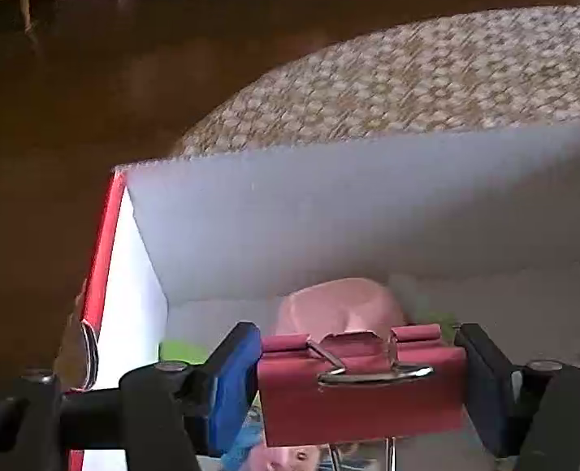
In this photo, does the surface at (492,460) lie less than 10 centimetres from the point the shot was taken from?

No.

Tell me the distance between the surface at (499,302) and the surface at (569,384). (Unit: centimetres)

24.4

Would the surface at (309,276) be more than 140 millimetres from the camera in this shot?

Yes.

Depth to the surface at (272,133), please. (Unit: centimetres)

45.4

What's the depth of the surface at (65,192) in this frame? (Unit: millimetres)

1223

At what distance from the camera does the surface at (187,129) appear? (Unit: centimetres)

130.7

